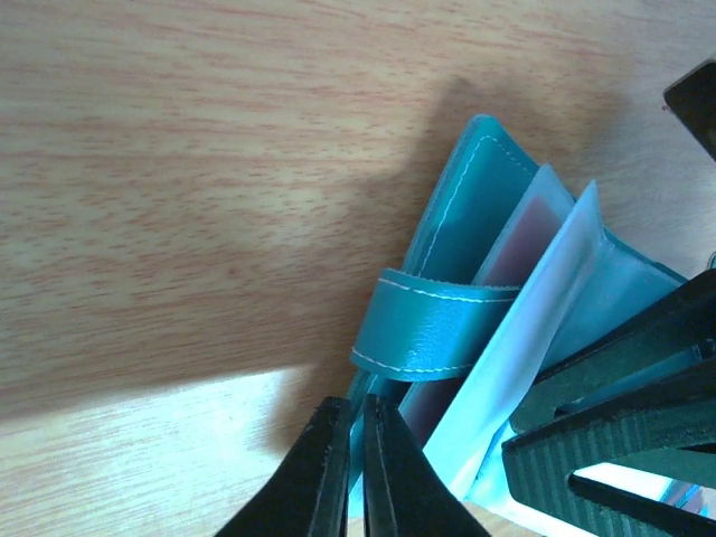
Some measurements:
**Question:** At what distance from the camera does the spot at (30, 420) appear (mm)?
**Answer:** 84 mm

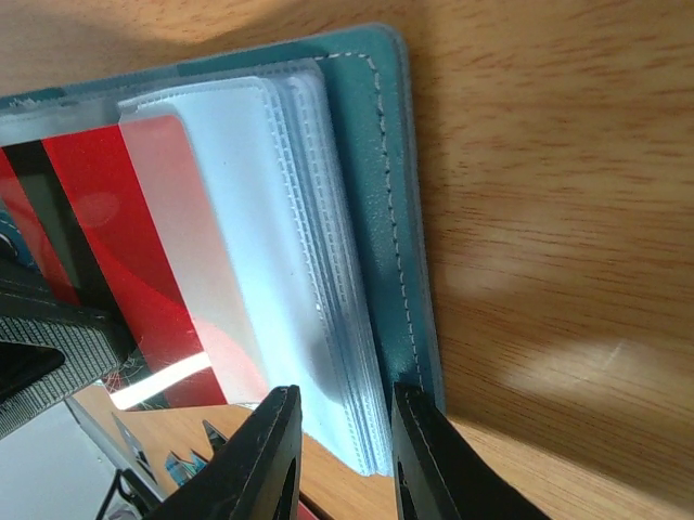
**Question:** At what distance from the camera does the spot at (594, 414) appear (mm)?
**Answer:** 70 mm

